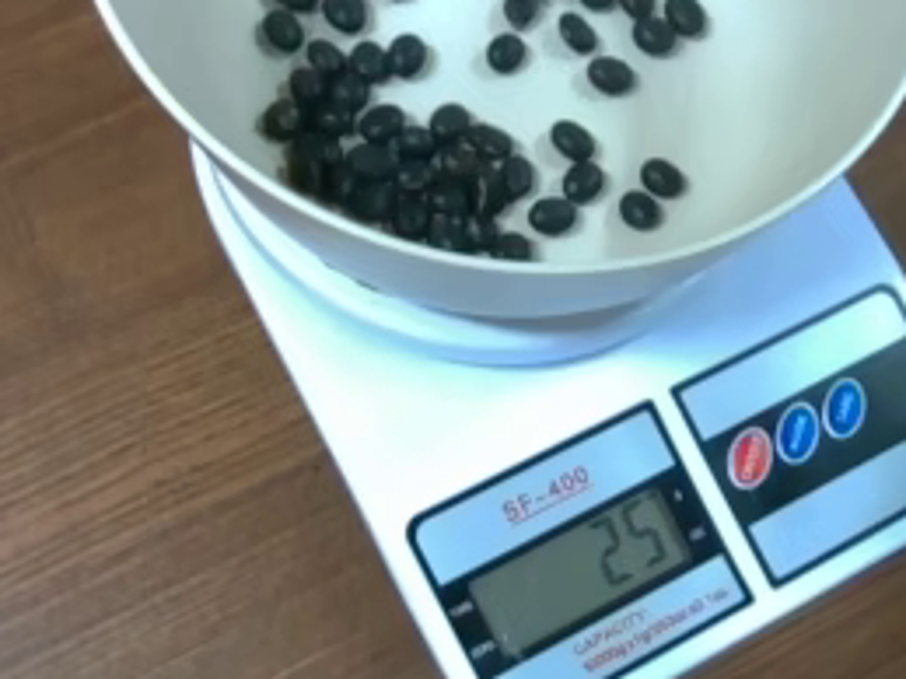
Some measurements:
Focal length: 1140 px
<question>Which side of the image should the display move toward to become horizontally centred?</question>
<answer>Left.</answer>
<question>Would you say the display is narrower than 1.9 inches?</question>
<answer>Yes.</answer>
<question>Does the scale seen at 638,474 have to shift right or left so it's in the horizontal middle of the photo?</question>
<answer>Left.</answer>
